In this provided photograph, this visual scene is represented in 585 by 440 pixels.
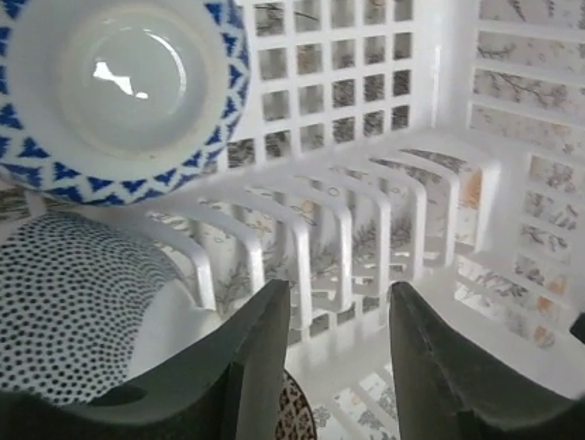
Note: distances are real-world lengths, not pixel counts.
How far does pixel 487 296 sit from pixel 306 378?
0.123 metres

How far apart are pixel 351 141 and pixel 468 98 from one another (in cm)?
7.1

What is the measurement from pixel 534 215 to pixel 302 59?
0.487ft

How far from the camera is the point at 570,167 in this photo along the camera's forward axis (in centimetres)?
26.3

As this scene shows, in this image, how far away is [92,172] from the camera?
0.625 ft

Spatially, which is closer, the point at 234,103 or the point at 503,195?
the point at 234,103

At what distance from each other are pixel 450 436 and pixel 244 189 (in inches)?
8.62

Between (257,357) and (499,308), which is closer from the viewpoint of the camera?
(257,357)

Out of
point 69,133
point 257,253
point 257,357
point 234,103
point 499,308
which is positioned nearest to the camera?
point 257,357

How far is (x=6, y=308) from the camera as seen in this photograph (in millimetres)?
162

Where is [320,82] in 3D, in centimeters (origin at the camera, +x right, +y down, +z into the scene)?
(1.4, -6.9, 27.3)

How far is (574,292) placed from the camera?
0.278 metres

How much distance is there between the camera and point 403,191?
277 mm

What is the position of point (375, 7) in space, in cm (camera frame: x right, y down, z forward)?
(4.2, -10.8, 27.4)

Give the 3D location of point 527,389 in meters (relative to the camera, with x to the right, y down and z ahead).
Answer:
(0.032, 0.023, 0.071)

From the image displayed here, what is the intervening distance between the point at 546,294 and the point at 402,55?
154 mm

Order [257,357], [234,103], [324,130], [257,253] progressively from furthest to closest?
[324,130] > [257,253] > [234,103] > [257,357]

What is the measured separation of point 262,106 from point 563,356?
0.697 feet

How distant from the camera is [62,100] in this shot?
17.1cm

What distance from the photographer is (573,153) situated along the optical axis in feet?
0.854

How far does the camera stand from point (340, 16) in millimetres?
265

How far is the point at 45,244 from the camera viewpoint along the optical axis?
0.587ft

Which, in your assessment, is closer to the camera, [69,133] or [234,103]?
[69,133]
